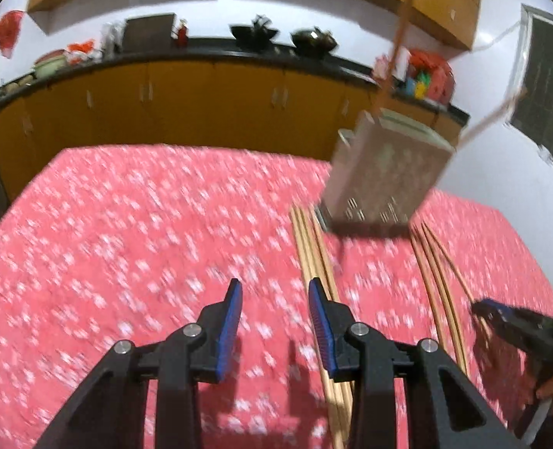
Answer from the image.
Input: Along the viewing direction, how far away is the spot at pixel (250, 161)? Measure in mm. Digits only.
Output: 365
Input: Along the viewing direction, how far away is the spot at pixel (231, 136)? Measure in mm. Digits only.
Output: 1313
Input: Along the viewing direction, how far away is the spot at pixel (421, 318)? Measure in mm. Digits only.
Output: 203
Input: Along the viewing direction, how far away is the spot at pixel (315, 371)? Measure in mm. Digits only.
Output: 155
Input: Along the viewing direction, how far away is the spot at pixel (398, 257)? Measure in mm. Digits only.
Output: 266
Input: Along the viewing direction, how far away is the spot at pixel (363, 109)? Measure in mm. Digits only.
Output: 1285
